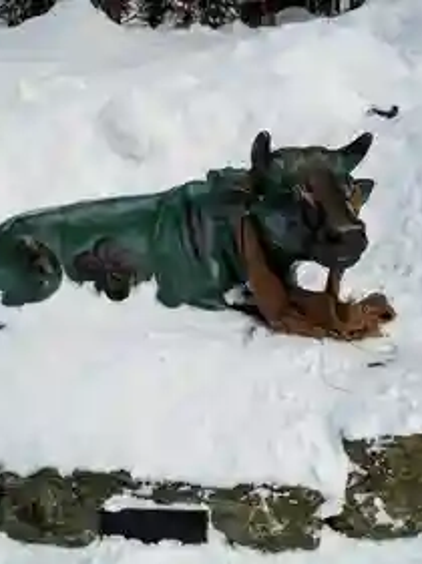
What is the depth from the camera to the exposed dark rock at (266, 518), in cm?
235.0
